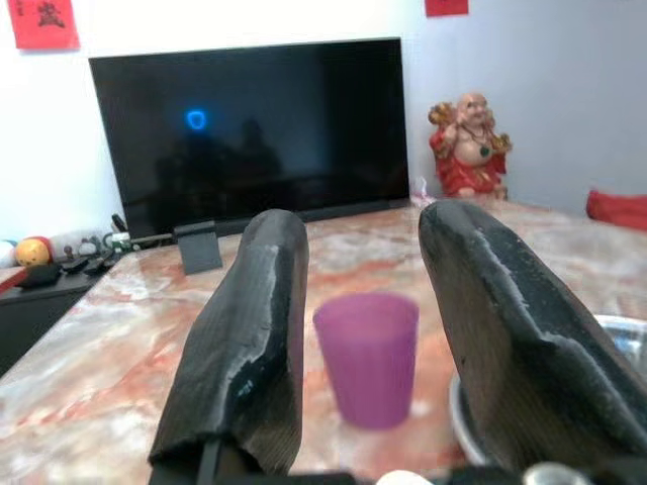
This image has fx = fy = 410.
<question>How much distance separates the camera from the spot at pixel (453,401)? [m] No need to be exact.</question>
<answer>0.27 metres</answer>
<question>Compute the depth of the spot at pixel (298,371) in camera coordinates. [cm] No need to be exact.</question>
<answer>7 centimetres</answer>
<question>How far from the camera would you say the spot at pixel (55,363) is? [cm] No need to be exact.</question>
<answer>46 centimetres</answer>
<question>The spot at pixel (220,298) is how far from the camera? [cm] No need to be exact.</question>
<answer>7 centimetres</answer>
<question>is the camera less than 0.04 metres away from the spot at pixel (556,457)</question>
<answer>no</answer>
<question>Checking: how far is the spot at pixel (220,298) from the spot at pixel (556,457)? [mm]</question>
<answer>60 millimetres</answer>
